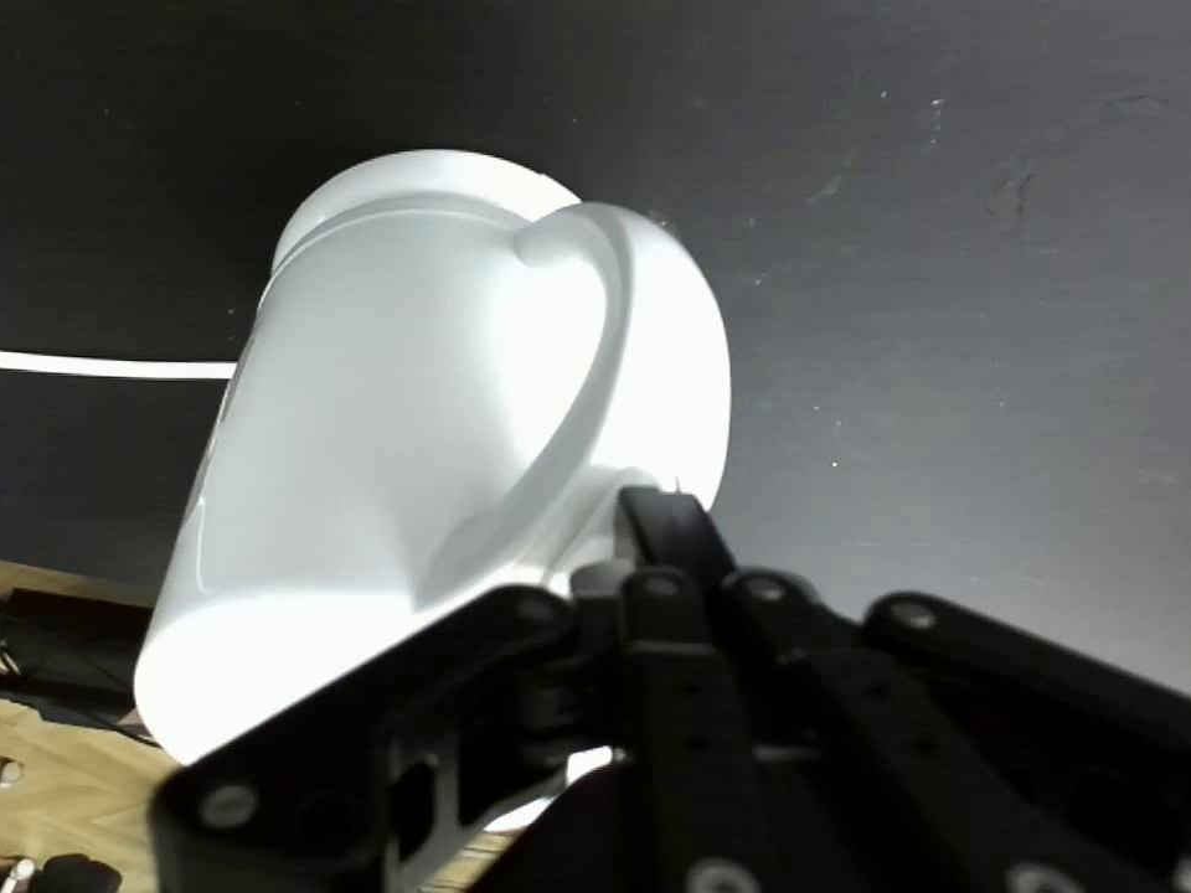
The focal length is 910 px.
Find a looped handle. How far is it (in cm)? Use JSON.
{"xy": [676, 341], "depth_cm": 19.5}
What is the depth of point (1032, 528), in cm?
42.0
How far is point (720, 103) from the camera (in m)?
0.285
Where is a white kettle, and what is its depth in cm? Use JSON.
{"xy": [356, 422], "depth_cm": 21.4}
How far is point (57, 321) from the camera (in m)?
0.373
